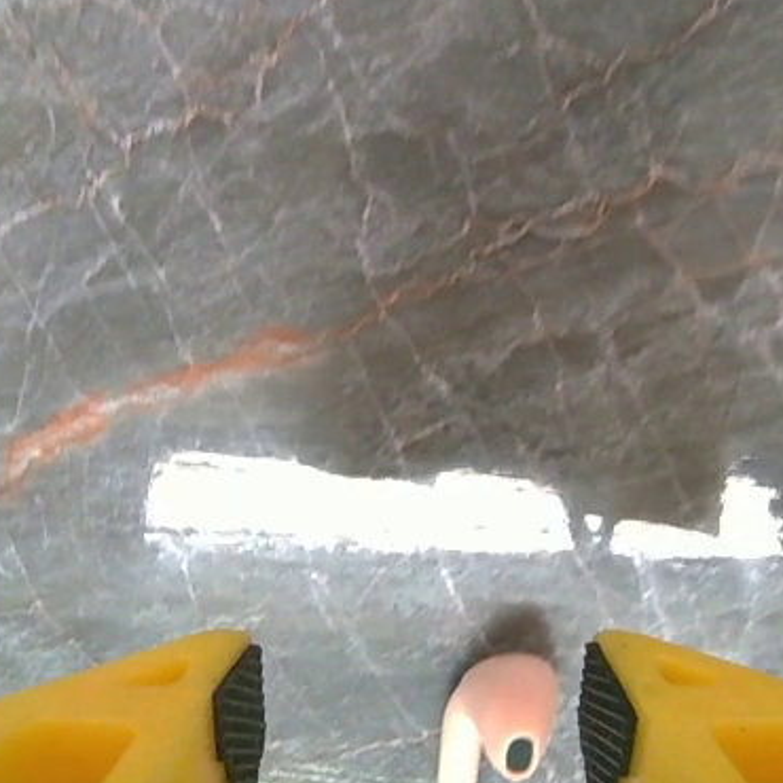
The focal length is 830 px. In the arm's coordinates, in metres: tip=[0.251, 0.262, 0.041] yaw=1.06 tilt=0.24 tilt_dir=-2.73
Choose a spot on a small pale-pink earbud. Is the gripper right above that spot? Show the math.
Small pale-pink earbud: at (502, 703)
Going straight down, the gripper lands at: (456, 548)
Error right in the picture ~ 0.008 m
Error up in the picture ~ -0.018 m
Picture right, in the arm's axes = (cos(yaw), sin(yaw)) = (cos(1.06), sin(1.06)) = (0.489, 0.872)
Picture up, in the arm's axes = (-sin(yaw), cos(yaw)) = (-0.872, 0.489)
Move = error right * picture right + error up * picture up = 0.008 * (0.489, 0.872) + (-0.018) * (-0.872, 0.489) = (0.020, -0.002) m
Target = tip + move = (0.251, 0.262) + (0.020, -0.002) = (0.271, 0.260) m
Length of the move = sqrt(0.020**2 + (-0.002)**2) = 0.02010 m
Lined up (within 0.02 m)? 0.02010 >= 0.02, so no
